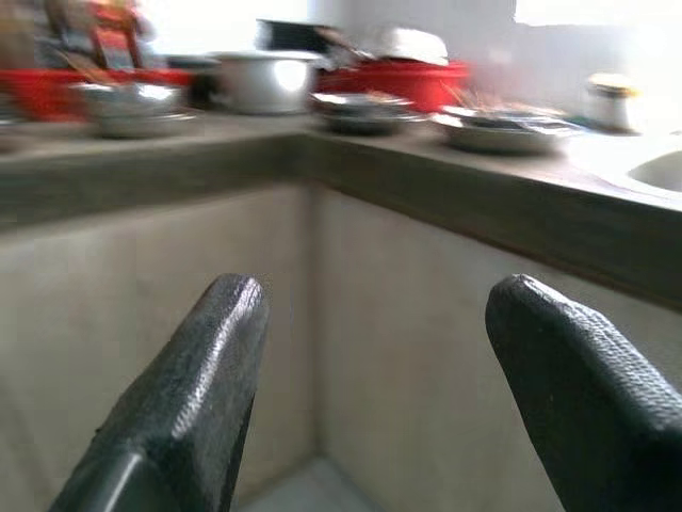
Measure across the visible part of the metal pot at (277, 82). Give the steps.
Real size ≈ 18.7 cm
Endpoints: (223, 82), (312, 82)
Size in pixels = 312 − 223 = 89 px
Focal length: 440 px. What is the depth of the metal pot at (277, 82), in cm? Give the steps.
Distance from the camera = focal length × real size ÷ size in pixels = 440 × 18.7 ÷ 89 = 92.4 cm
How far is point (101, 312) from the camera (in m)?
0.585
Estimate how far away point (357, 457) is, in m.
0.891
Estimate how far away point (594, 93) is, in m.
0.780
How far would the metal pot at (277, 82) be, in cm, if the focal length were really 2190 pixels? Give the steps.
Distance from the camera = focal length × real size ÷ size in pixels = 2190 × 18.7 ÷ 89 = 460.1 cm
